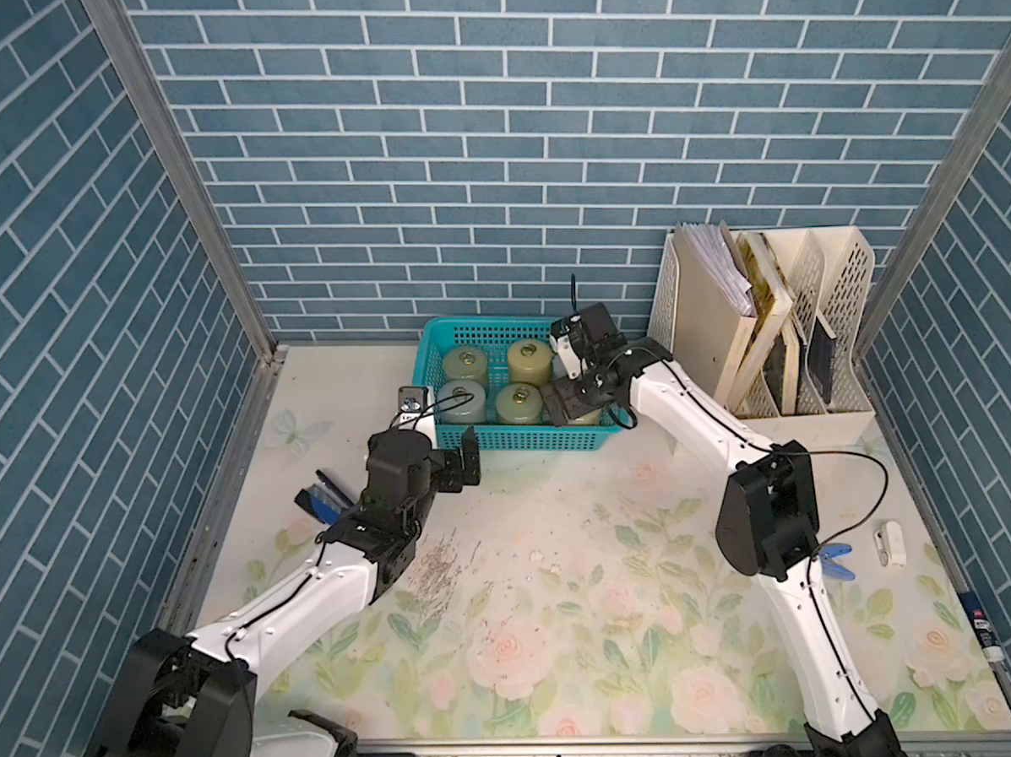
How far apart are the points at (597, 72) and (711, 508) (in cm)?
68.0
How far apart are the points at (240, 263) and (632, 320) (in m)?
0.741
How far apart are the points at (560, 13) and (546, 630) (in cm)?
84.2
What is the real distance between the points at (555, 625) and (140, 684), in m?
0.560
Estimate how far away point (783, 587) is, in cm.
64.3
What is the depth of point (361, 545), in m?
0.623
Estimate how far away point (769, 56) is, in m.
0.860
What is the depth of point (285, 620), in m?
0.501
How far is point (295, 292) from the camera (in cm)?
117.4
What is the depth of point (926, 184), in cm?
101.4
